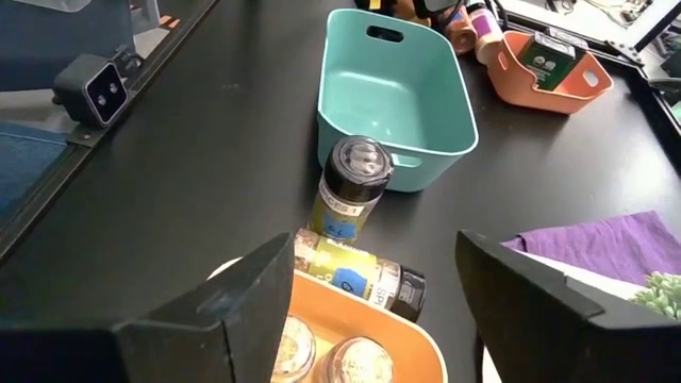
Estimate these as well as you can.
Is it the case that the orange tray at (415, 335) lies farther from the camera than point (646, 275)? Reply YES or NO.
NO.
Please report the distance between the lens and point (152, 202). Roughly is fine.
29 cm.
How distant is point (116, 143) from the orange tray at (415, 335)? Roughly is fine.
31 cm
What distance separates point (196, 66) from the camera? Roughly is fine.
It's about 40 cm away.
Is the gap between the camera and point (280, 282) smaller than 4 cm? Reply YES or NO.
NO.
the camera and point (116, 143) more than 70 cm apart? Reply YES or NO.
NO.
